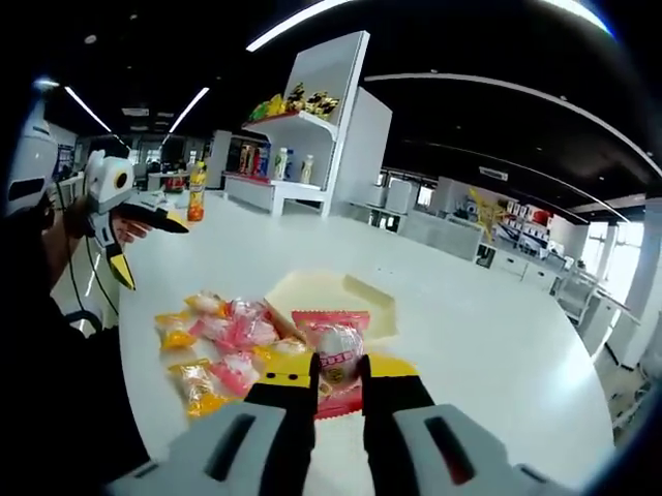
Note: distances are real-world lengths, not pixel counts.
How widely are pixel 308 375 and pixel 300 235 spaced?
713 mm

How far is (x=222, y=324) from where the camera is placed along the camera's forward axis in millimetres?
226

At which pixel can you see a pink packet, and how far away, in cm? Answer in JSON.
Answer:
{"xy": [332, 351], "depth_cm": 10.7}

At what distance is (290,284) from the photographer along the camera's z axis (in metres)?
0.36

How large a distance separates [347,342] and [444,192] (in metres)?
6.50

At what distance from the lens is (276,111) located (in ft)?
3.40

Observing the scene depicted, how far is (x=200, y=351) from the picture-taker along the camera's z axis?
19.4cm

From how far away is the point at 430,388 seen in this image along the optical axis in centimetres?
21.5

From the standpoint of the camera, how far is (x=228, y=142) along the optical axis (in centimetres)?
541.3

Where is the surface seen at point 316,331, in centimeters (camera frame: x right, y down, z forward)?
(-1.4, 4.7, 11.8)

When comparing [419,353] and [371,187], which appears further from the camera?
[371,187]

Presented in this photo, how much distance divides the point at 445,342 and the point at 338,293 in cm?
21.5

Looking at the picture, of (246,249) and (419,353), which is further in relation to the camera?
(246,249)

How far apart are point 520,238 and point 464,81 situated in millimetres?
5299

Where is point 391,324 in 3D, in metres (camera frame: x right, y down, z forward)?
(0.074, 0.113, 0.301)

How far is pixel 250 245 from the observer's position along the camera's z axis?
569 mm

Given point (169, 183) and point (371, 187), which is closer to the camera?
point (169, 183)

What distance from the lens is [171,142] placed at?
4335 millimetres
